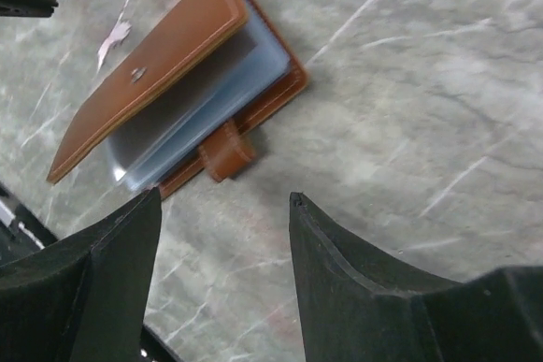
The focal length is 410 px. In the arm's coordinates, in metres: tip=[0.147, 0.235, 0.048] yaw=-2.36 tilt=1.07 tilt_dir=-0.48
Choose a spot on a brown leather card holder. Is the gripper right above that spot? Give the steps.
Brown leather card holder: at (193, 48)
Going straight down, the gripper lands at: (268, 200)
Offset right in the image ≈ -0.001 m
Offset up in the image ≈ 0.052 m
Image right, in the arm's axes = (cos(yaw), sin(yaw)) = (cos(-2.36), sin(-2.36)) = (-0.710, -0.704)
Image up, in the arm's axes = (-sin(yaw), cos(yaw)) = (0.704, -0.710)
Move = offset right * image right + offset up * image up = -0.001 * (-0.710, -0.704) + 0.052 * (0.704, -0.710) = (0.037, -0.036) m
Target = tip + move = (0.147, 0.235) + (0.037, -0.036) = (0.184, 0.199) m
Length of the move = sqrt(0.037^2 + (-0.036)^2) = 0.052 m
Lined up (within 0.02 m)? 0.052 >= 0.02, so no
